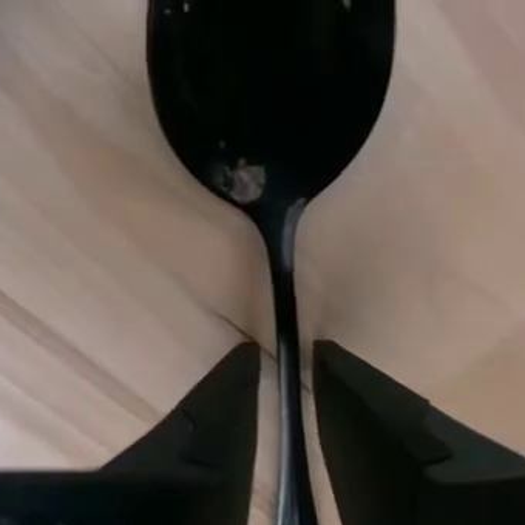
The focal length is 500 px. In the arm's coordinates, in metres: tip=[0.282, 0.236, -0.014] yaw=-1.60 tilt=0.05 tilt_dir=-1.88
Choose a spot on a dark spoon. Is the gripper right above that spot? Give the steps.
Dark spoon: at (269, 94)
Spot straight below the gripper: (293, 362)
Error right in the picture ≈ -0.007 m
Error up in the picture ≈ 0.055 m
Picture right, in the arm's axes = (cos(yaw), sin(yaw)) = (cos(-1.60), sin(-1.60)) = (-0.029, -1.000)
Picture up, in the arm's axes = (-sin(yaw), cos(yaw)) = (1.000, -0.029)
Move = error right × picture right + error up × picture up = -0.007 × (-0.029, -1.000) + 0.055 × (1.000, -0.029) = (0.055, 0.005) m
New position = tip + move = (0.282, 0.236) + (0.055, 0.005) = (0.337, 0.241) m
Length of the move = √(0.055² + 0.005²) = 0.055 m
Lined up (within 0.02 m)? 0.055 ≥ 0.02, so no
